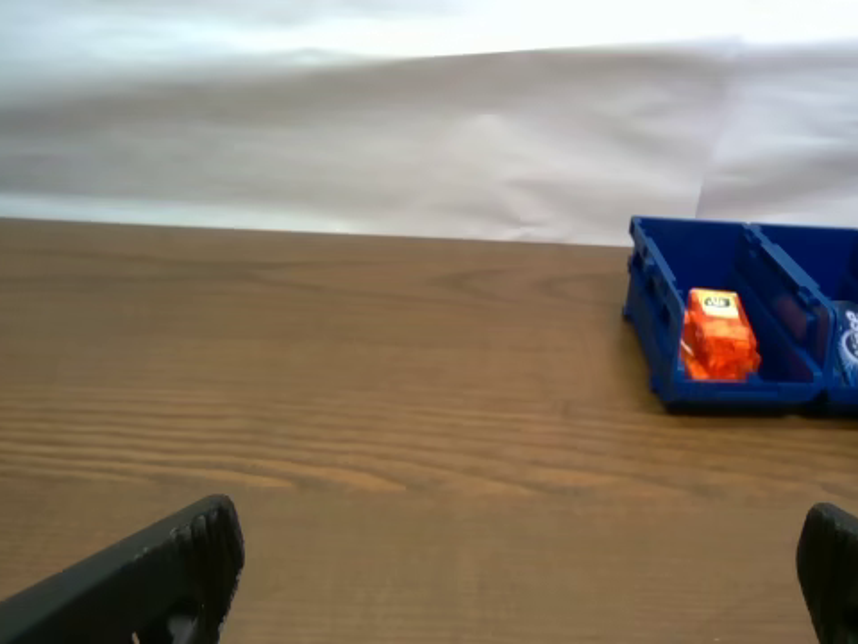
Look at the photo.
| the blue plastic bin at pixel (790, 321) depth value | 398mm |
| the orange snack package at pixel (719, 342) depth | 395mm |
